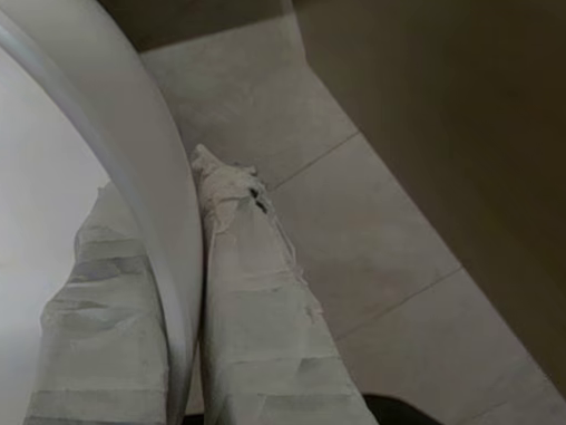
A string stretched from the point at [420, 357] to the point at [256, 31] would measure 791 mm.
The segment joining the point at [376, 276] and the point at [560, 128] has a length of 1041 mm.
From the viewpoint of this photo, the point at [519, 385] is 1640 mm away.
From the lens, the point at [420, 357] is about 1537 mm away.
